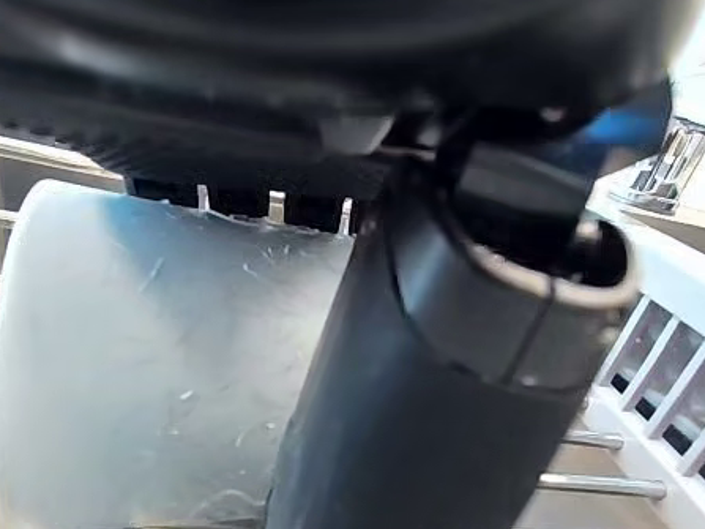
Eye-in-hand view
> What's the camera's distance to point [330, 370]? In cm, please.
Roughly 6.2cm.
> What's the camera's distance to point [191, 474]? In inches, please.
That's 3.5in.
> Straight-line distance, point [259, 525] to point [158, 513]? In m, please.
That's roughly 0.023m.
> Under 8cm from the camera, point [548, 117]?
yep
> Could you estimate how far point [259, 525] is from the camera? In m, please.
Close to 0.087m.
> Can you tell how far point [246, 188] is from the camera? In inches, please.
3.5in or so.
